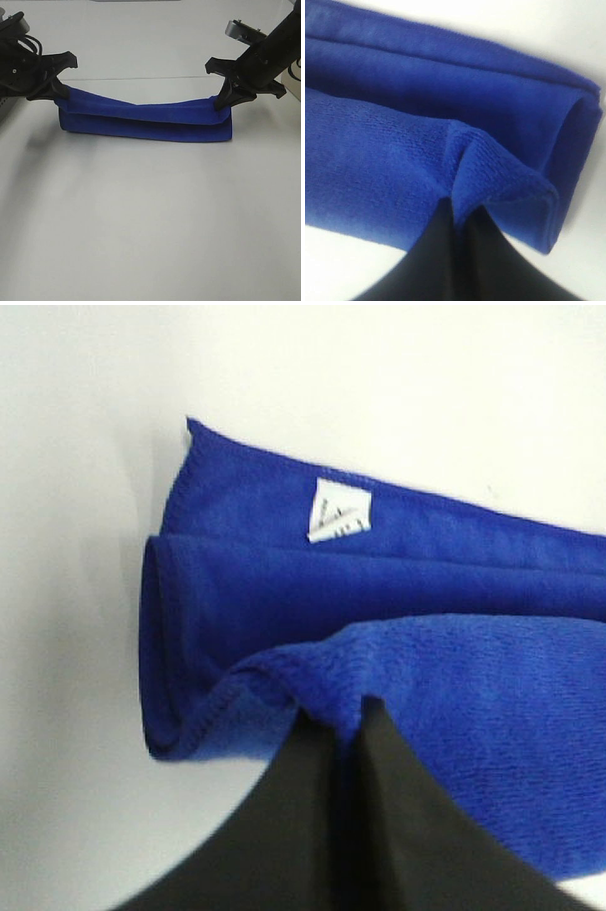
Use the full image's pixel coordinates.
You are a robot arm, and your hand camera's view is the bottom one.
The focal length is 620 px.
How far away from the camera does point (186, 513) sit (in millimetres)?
225

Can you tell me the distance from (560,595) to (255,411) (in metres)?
0.162

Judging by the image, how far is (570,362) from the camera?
1.089 ft

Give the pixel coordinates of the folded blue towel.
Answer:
(505, 670)

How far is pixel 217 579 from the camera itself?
221 millimetres

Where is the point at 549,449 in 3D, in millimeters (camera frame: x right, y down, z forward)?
(127, -82, 313)

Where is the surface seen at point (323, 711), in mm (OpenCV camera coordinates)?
(4, 18, 108)

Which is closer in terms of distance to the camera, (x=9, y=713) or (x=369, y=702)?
(x=369, y=702)

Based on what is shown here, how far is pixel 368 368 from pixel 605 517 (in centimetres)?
15.1

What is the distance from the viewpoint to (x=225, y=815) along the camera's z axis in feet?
0.719

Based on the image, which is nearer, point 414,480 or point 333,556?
point 333,556

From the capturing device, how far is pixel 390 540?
10.25 inches

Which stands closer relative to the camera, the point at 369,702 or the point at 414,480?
the point at 369,702

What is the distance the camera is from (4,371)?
0.703ft

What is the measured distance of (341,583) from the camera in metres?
0.241

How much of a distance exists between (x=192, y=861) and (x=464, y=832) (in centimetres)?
3.1

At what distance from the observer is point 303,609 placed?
233 mm

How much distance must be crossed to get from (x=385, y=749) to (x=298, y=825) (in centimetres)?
2.4
